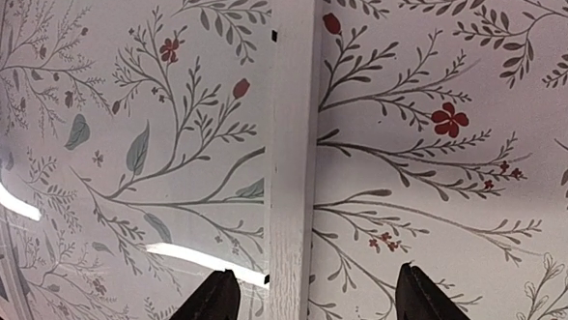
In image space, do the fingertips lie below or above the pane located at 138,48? below
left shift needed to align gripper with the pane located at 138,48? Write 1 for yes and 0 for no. 1
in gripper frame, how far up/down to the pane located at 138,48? up by 5.2 cm
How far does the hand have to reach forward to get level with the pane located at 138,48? 10.2 cm
